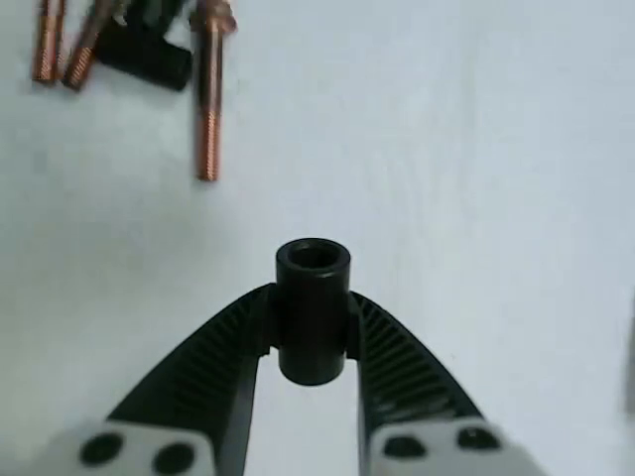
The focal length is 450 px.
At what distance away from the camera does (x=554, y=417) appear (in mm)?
213

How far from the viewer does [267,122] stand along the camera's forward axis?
202mm

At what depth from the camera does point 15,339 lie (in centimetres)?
18.0

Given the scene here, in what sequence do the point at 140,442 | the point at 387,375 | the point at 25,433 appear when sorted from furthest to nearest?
the point at 25,433 → the point at 387,375 → the point at 140,442

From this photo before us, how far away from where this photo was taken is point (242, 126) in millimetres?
200

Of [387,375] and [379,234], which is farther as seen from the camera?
[379,234]

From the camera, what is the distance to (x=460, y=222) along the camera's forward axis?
214 mm

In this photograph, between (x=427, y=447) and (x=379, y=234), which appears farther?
(x=379, y=234)

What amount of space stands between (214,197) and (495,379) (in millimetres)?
154

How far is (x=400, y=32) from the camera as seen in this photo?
214mm

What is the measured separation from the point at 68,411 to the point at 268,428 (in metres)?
0.081

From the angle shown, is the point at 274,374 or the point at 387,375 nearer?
the point at 387,375

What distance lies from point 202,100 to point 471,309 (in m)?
0.154

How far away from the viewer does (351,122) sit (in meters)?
0.208

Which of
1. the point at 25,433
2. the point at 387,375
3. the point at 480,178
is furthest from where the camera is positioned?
the point at 480,178

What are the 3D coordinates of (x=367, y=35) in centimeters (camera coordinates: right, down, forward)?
(1.9, -9.6, 21.1)

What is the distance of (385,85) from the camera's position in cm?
21.2

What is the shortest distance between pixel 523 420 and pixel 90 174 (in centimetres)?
22.3

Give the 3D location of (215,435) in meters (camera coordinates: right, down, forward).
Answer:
(-0.020, 0.035, 0.079)

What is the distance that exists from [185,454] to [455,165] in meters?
0.180

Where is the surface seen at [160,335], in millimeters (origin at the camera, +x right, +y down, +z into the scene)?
(-70, 41, 189)

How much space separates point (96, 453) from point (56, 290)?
134mm

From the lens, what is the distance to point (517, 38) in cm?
22.4
